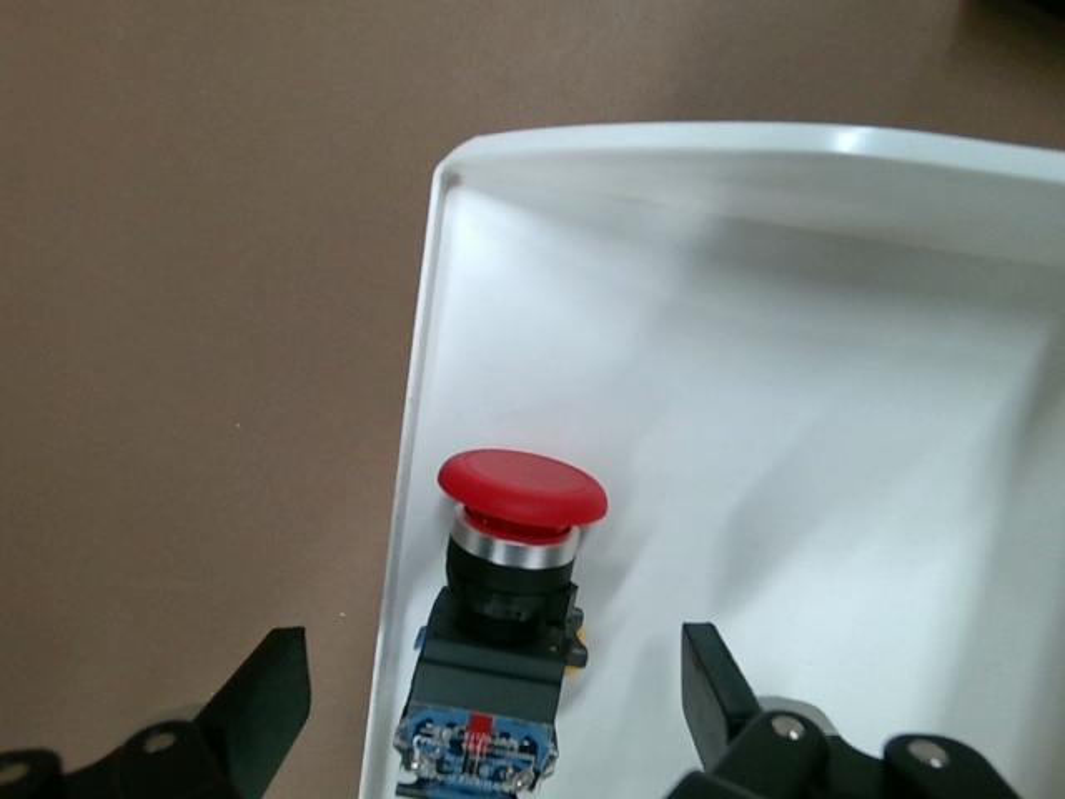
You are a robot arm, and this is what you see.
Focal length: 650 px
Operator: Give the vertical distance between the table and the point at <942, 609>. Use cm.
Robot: Roughly 15.0 cm.
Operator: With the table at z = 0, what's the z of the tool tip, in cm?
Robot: Roughly 15.9 cm.
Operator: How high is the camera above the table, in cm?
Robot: Roughly 31.3 cm.
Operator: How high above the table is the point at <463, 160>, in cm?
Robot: Roughly 16.6 cm.
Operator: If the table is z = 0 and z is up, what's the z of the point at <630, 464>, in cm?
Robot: Roughly 15.6 cm.
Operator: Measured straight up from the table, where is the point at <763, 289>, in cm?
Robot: Roughly 15.8 cm.
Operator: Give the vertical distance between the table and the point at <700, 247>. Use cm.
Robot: Roughly 15.9 cm.
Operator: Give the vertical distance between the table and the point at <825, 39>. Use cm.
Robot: Roughly 0.0 cm.
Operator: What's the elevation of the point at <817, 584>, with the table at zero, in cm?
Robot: Roughly 15.1 cm.
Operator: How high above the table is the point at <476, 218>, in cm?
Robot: Roughly 15.9 cm.
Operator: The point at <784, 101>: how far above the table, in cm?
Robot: Roughly 0.0 cm.
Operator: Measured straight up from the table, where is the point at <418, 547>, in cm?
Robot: Roughly 16.4 cm.
